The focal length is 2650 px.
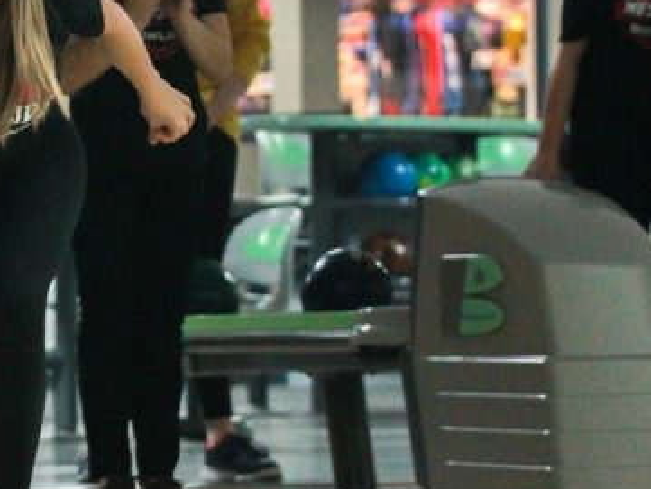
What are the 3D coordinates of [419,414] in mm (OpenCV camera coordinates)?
(184, 333, 5233)

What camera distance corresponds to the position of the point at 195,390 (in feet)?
25.1

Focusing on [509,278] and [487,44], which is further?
[487,44]

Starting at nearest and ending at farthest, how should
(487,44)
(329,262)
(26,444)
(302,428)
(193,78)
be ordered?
(26,444) < (193,78) < (329,262) < (302,428) < (487,44)

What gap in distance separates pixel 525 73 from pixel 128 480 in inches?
416

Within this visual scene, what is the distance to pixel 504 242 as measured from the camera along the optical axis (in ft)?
16.7

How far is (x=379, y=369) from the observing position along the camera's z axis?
5.39 metres

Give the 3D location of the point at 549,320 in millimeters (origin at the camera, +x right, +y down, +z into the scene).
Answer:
(419, 142, 5008)

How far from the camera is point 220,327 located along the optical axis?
18.2ft

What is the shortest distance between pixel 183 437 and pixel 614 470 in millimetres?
3148

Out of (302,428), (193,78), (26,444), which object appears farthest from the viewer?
(302,428)

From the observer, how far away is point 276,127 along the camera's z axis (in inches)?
369

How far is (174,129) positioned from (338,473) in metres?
2.13

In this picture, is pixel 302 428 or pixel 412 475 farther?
pixel 302 428

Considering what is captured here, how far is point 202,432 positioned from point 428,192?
2639 mm

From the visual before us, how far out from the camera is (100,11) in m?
3.78

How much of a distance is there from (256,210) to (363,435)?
11.2 ft

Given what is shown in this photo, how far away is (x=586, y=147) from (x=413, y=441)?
0.76 m

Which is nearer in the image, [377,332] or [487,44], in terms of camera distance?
[377,332]

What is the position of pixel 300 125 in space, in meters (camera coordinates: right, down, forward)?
(-0.09, -0.42, 9.34)

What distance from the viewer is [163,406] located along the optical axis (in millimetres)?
4897

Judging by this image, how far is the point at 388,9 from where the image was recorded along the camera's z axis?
1487 centimetres

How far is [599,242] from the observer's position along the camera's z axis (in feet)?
16.6
